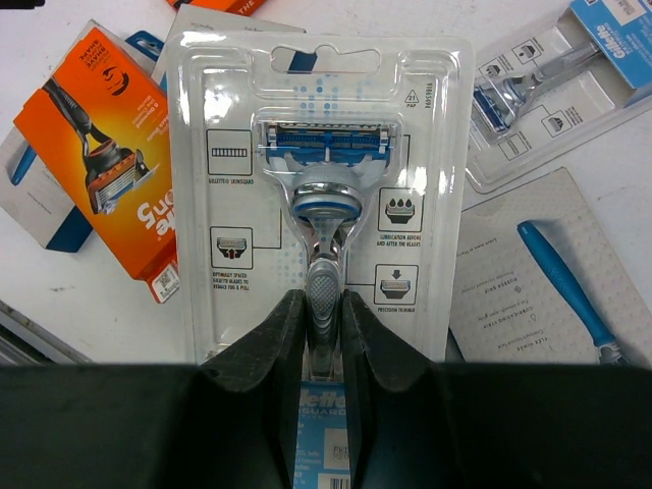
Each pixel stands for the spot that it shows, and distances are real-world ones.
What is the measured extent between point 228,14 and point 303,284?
9.93 inches

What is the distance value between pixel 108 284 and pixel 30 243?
102 mm

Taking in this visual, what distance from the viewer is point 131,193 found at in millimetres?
272

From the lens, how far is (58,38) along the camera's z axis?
41.9cm

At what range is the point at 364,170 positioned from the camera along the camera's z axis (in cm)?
13.0

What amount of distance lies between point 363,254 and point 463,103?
6.0 centimetres

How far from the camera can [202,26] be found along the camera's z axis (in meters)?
0.306

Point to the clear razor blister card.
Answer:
(321, 153)

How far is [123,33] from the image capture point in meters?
0.400

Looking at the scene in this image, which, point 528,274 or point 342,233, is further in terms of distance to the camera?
point 528,274

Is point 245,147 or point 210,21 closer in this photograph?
point 245,147

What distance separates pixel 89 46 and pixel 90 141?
2.97 inches

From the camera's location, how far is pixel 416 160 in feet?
0.440

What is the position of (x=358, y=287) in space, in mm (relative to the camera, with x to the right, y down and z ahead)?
(12, 16, 146)

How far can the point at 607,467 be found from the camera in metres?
0.028

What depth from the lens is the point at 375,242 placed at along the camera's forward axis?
0.463ft

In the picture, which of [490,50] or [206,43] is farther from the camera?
[490,50]

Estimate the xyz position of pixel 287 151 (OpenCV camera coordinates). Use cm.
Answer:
(-1.2, -3.0, 13.0)
